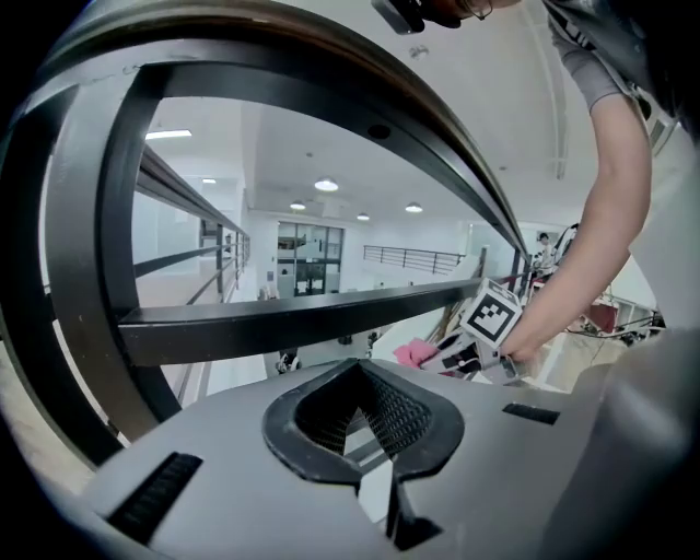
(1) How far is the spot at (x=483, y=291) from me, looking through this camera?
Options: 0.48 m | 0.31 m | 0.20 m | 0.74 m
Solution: 0.20 m
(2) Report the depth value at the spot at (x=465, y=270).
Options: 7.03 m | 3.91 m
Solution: 3.91 m
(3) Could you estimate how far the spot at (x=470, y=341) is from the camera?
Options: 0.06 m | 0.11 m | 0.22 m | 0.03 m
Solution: 0.22 m
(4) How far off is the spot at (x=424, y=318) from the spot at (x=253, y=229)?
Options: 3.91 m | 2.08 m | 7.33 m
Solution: 7.33 m
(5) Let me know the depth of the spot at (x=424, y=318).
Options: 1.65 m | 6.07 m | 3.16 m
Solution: 3.16 m
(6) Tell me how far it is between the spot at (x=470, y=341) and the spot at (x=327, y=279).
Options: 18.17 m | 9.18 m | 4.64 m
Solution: 9.18 m
